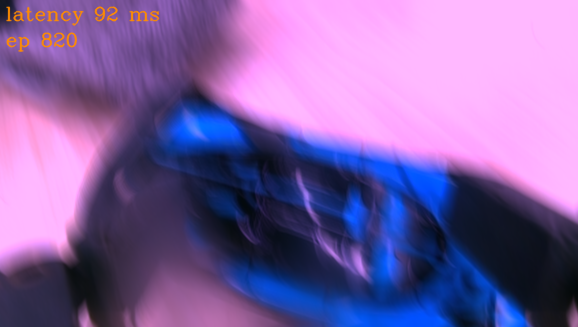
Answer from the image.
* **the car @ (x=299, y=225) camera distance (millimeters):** 89
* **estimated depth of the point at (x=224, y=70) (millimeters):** 173
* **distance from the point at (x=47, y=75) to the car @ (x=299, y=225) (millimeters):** 149
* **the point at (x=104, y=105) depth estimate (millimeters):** 164
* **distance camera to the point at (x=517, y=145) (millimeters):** 138
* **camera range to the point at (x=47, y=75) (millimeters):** 146
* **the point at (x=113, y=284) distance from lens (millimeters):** 57
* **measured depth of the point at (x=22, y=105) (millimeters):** 167
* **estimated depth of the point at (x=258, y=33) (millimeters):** 189
